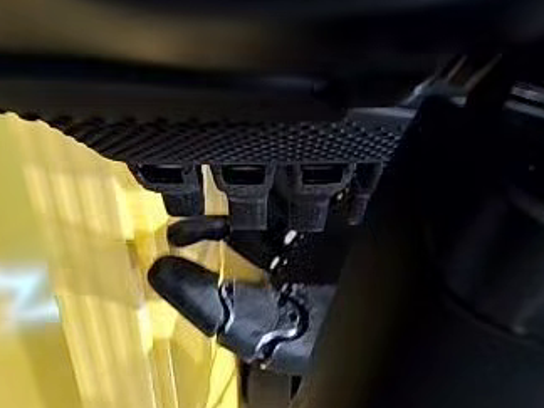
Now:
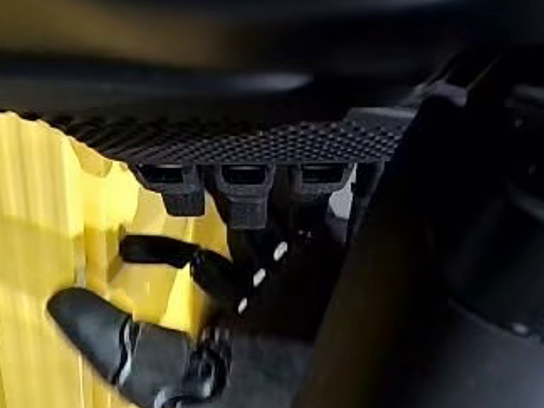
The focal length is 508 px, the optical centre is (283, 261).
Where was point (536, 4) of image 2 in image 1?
on the gripper
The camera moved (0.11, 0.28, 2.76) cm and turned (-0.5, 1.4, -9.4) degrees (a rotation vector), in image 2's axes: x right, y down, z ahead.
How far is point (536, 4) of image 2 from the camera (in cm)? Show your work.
Same point in image 1: it moves with the camera, so can't triangulate
Estimated depth ≈ 4.9 cm
